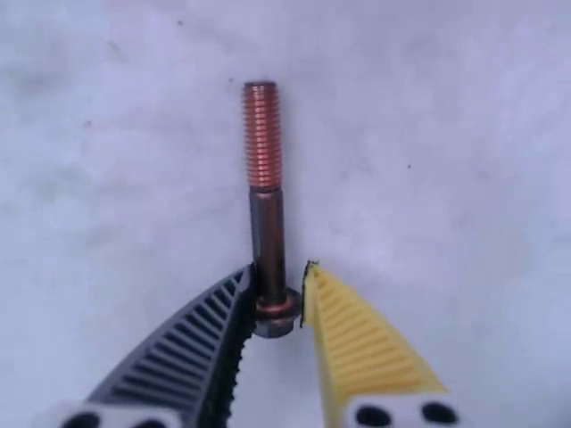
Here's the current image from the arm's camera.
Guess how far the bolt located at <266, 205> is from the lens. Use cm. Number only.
12
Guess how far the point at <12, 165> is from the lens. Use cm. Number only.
11
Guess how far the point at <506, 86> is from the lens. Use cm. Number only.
13
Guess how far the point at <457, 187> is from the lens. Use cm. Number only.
14
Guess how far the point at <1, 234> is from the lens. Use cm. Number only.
12
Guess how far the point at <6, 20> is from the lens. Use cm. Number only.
10
